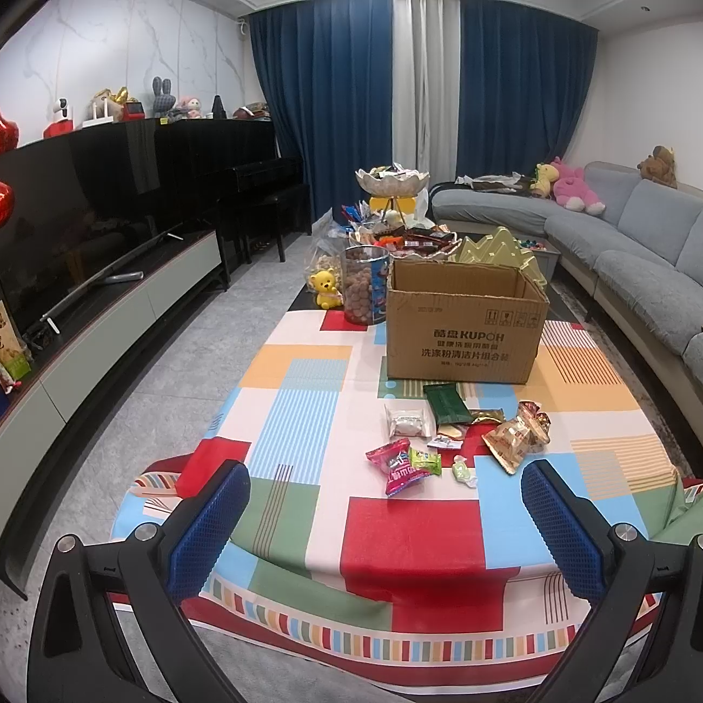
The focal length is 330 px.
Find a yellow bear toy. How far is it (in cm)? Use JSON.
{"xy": [324, 282], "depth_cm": 70.1}
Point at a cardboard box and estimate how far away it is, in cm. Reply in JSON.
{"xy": [457, 320], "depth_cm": 45.7}
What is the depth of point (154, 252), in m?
1.38
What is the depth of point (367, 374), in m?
0.55
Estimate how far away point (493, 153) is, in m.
2.31
